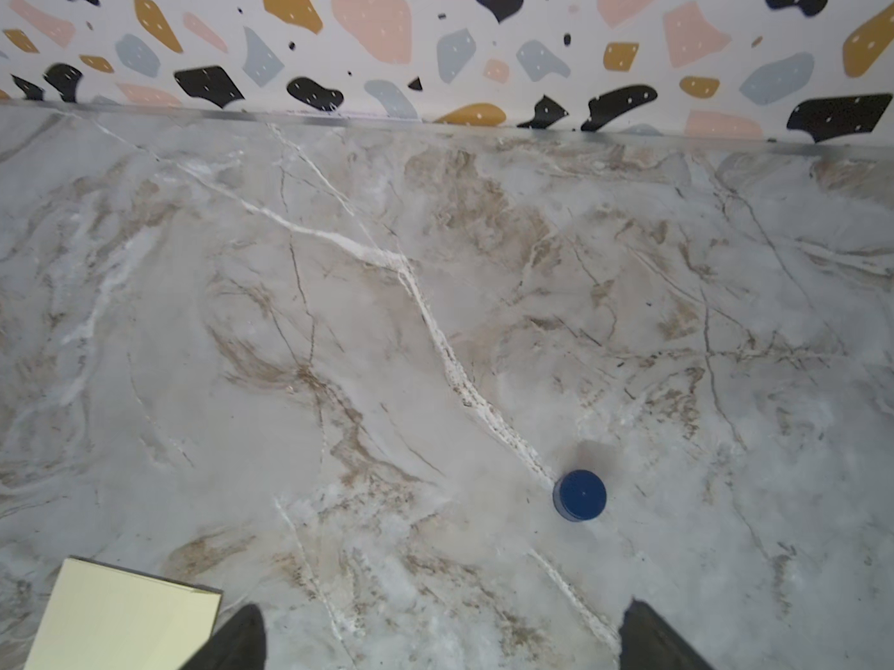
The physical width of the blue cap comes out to 2.8 cm.
